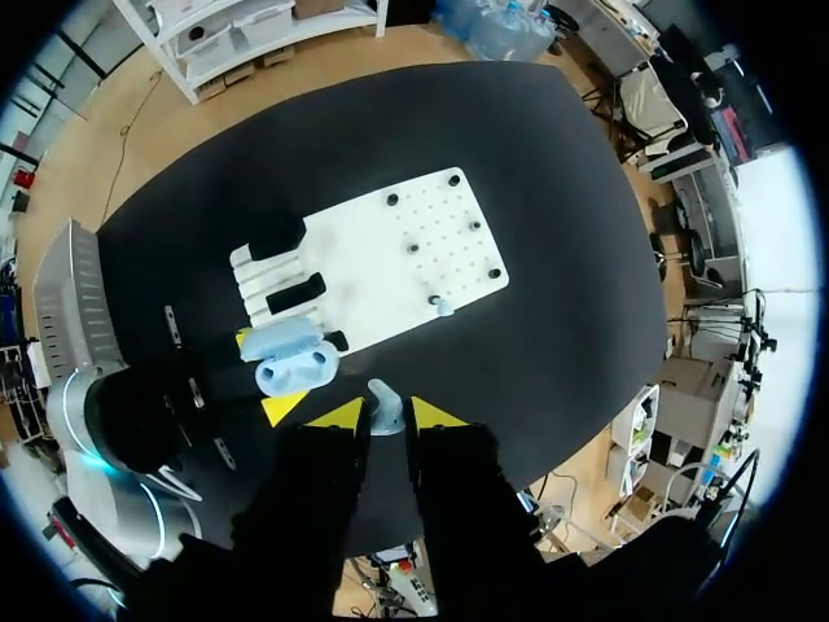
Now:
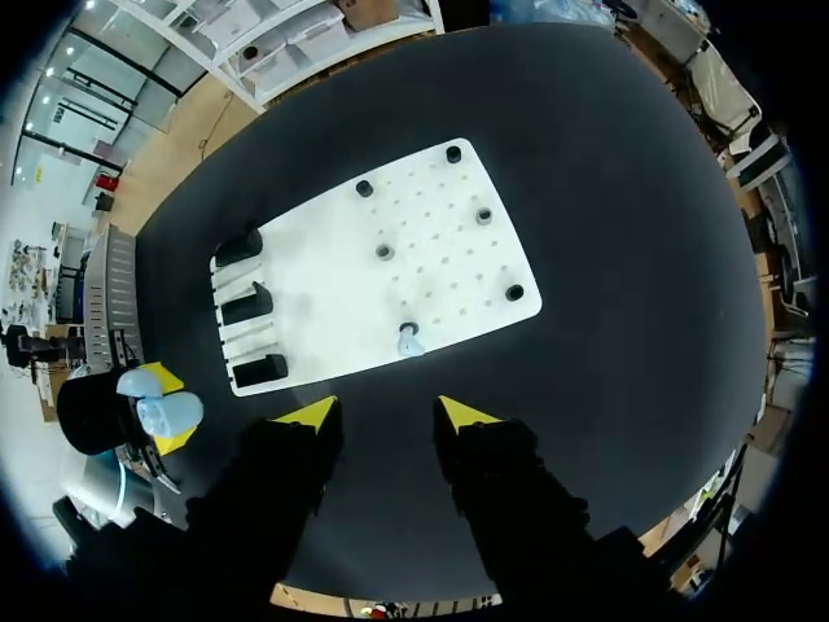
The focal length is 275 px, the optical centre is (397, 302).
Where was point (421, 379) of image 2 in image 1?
[436, 337]
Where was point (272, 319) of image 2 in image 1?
[315, 304]
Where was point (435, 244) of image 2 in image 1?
[444, 242]
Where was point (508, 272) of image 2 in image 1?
[489, 261]
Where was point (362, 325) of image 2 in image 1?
[398, 301]
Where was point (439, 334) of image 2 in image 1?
[451, 302]
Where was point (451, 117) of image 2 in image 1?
[442, 147]
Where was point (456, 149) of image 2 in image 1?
[457, 178]
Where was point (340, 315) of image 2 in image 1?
[380, 295]
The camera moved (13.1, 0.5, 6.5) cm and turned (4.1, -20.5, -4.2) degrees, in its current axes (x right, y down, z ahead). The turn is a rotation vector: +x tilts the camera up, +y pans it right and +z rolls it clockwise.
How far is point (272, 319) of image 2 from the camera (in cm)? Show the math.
Same point in image 1: (315, 304)
Lens distortion: too large to triangulate
Depth ≈ 23.2 cm
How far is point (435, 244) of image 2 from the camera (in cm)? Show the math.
Same point in image 1: (444, 242)
Lens distortion: small
Corrected for the turn = (444, 242) rotated by (-4.1, 20.5, 4.2) degrees = (560, 264)
Parallax in x = 560 - 435 = 125 px
Pixels from centre = 560 - 397 = 163 px
Depth = (focal length * move right - pixels from centre * move ahead) / parallax = (275 * 13.1 - 163 * 6.5) / 125 = (3602.5 - 1059.5) / 125 = 2543 / 125 = 20.3 cm
